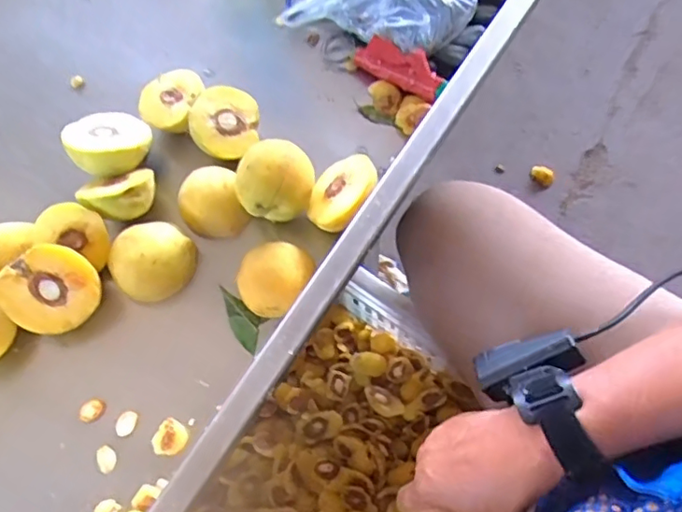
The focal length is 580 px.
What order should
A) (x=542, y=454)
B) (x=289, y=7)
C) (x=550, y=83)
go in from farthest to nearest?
(x=550, y=83) → (x=289, y=7) → (x=542, y=454)

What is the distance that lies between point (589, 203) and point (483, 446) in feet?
2.338

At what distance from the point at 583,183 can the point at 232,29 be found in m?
0.651

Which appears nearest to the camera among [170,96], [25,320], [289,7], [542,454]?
[542,454]

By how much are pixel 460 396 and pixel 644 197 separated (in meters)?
0.560

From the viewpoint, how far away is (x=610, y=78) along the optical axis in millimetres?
1039

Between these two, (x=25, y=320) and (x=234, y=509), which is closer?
(x=25, y=320)

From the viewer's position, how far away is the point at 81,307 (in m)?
0.444

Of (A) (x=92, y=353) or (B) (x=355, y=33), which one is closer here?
(A) (x=92, y=353)

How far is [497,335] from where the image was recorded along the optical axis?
45.1 cm

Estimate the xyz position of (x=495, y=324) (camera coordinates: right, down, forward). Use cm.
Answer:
(12.1, 5.4, 45.1)

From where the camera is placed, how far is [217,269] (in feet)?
1.594

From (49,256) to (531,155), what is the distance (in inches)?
30.86

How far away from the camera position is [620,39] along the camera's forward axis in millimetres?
1096

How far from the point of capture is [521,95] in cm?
100.2

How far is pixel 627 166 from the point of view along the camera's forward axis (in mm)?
960

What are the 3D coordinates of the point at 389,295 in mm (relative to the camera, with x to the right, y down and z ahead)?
(50, 41, 593)

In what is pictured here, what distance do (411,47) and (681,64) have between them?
2.704 ft

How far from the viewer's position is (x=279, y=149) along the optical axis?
0.452 meters

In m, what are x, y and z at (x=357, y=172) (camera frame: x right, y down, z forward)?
(0.013, -0.067, 0.462)

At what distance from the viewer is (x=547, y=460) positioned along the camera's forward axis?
0.329 meters

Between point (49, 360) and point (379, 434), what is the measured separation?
33.5 centimetres
